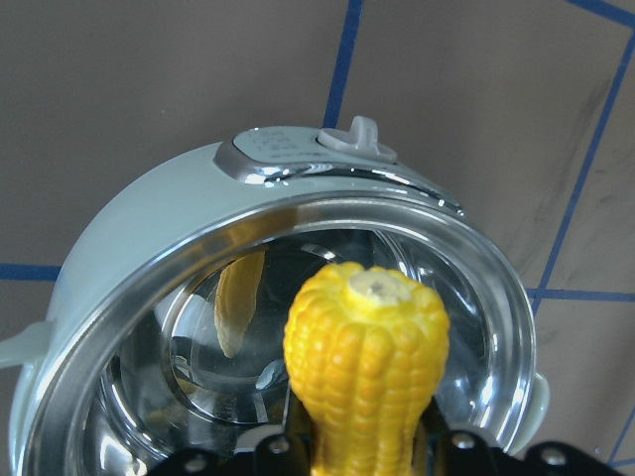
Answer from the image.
The depth at the spot at (615, 290) is 0.469 m.
The distance between the lens and the spot at (223, 74) is 0.270 m.
From the viewpoint of this photo, the spot at (490, 325) is 0.244 m away.
